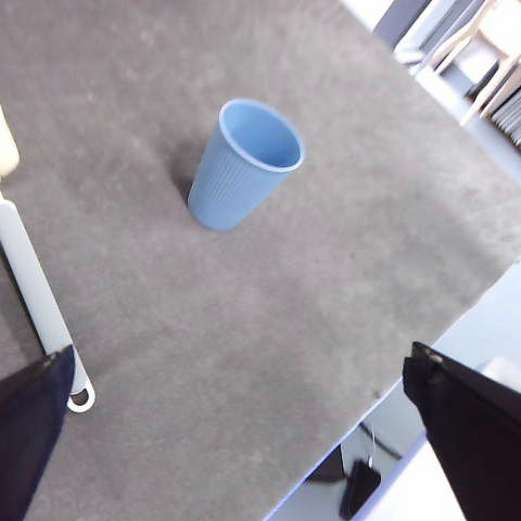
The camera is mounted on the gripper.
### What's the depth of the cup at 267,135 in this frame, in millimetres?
That's 456 millimetres.

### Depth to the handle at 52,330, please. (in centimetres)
That's 33.5 centimetres.

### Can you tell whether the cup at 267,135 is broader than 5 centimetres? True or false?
true

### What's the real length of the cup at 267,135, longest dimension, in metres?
That's around 0.120 metres.

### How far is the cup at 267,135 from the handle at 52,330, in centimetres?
Somewhere around 25.4 centimetres.

